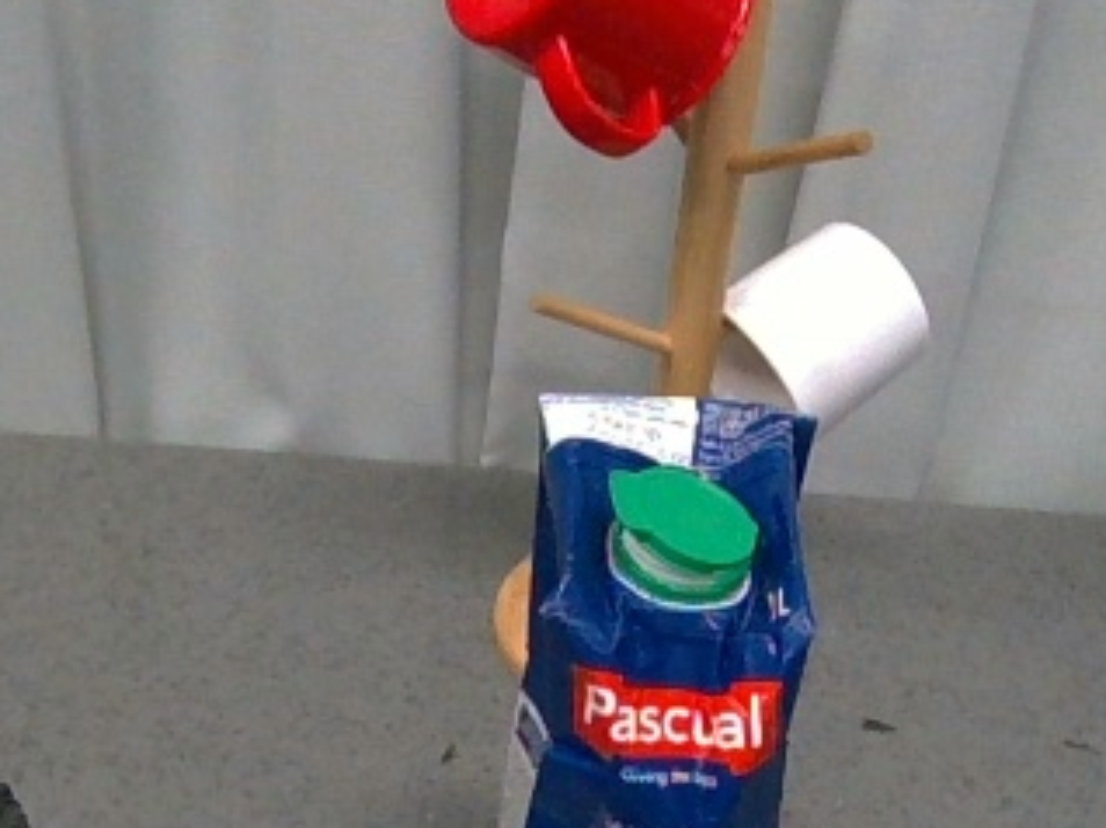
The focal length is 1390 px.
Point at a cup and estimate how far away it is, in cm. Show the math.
Pixel: (826, 321)
Edges: (765, 267), (862, 403)
Span in the image = sqrt((862 - 765)^2 + (403 - 267)^2) = 167 px
True span ≈ 6.3 cm
Distance from the camera = focal length * true span / span in the image = 1390 * 6.3 / 167 = 52.4 cm
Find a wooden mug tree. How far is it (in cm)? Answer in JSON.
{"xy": [718, 130], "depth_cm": 46.6}
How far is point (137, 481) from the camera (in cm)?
68.3
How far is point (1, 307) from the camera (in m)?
0.685
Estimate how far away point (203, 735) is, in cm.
52.9
